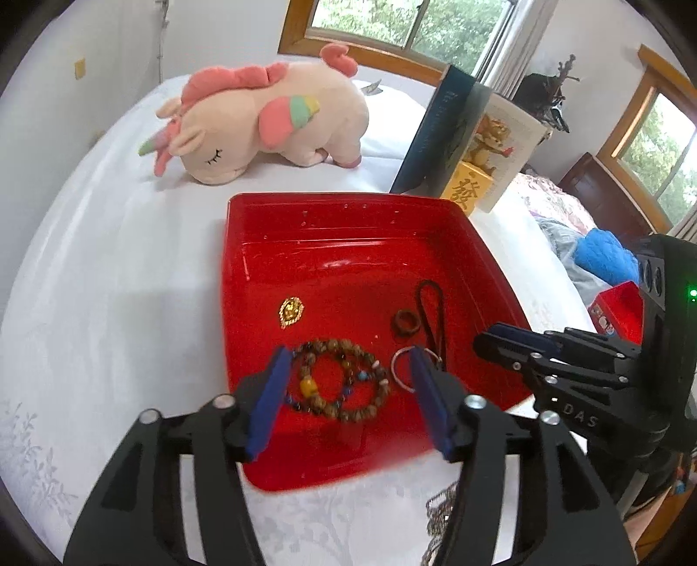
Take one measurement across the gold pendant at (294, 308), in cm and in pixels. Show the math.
True size ≈ 2.4 cm
Opposite edges: (279, 316), (303, 304)
Apparent size = sqrt((303 - 279)^2 + (316 - 304)^2) = 27 px
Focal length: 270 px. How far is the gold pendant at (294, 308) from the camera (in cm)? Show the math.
Depth = focal length * true size / apparent size = 270 * 2.4 / 27 = 24.0 cm
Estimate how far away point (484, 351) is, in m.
0.162
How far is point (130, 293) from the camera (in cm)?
20.1
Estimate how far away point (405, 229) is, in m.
0.316
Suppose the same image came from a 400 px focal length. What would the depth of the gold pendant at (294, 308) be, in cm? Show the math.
Depth = focal length * true size / apparent size = 400 * 2.4 / 27 = 35.6 cm
